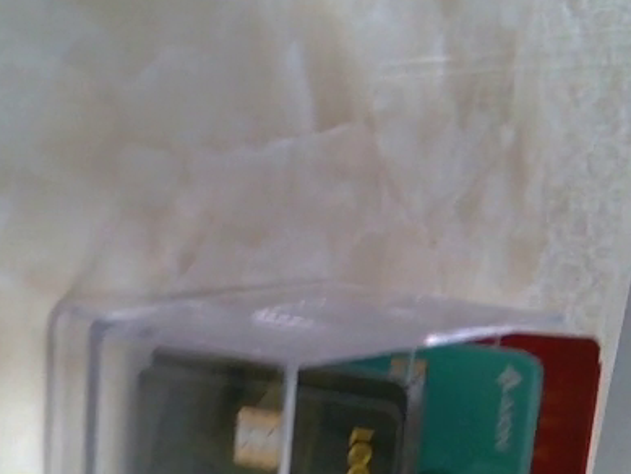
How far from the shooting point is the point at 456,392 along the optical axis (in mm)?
144

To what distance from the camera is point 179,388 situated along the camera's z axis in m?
0.127

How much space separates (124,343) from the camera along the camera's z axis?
13.5cm

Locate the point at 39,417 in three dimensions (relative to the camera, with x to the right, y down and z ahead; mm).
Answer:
(-54, 36, 119)

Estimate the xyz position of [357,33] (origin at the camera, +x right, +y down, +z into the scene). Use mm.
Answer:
(12, -61, 198)

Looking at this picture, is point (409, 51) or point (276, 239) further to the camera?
point (409, 51)

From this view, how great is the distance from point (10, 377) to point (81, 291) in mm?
22

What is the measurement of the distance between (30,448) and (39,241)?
0.136ft

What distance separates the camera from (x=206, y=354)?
125 mm

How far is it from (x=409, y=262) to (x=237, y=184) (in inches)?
3.93

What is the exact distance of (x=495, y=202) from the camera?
30.7 cm

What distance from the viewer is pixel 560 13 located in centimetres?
35.0

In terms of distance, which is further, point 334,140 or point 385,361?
point 334,140

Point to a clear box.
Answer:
[216, 315]

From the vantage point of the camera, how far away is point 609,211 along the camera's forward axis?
1.634 feet

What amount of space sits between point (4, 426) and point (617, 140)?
0.475 m

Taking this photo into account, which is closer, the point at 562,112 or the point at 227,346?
the point at 227,346

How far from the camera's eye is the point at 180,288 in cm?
14.8
